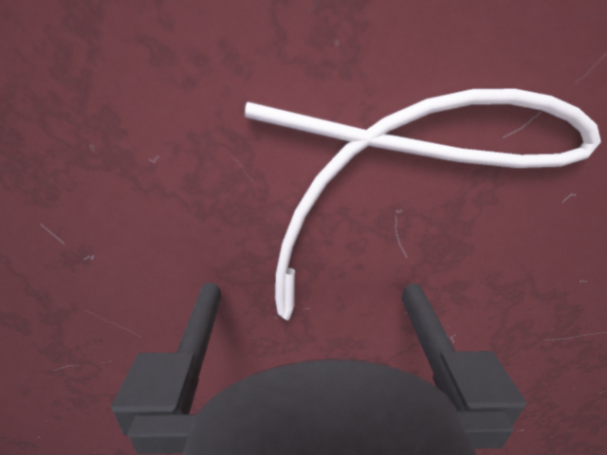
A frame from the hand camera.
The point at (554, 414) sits 216 millimetres from the camera.
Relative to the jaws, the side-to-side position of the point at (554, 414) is 167 millimetres right.
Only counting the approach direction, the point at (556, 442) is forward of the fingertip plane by 7 millimetres.
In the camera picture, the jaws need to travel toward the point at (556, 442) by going down.
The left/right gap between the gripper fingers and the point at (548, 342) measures 134 millimetres right.
